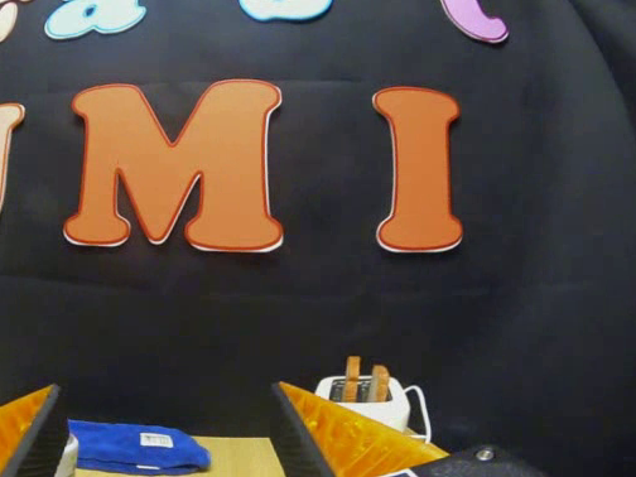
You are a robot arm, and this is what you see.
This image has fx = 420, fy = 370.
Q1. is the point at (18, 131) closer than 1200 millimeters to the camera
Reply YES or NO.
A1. YES

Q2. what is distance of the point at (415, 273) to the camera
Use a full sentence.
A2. The z-distance from the camera to the point at (415, 273) is 555 millimeters.

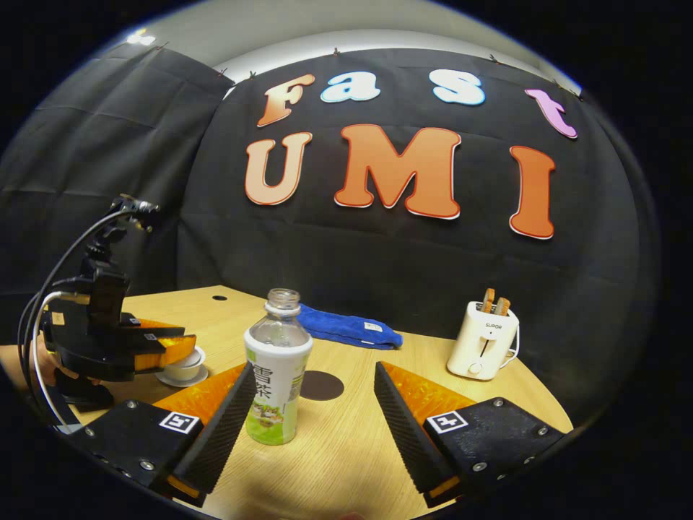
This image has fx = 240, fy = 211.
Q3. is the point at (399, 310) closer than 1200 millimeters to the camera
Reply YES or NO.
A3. YES

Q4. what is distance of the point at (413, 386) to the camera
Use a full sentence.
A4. The z-distance from the camera to the point at (413, 386) is 105 millimeters.

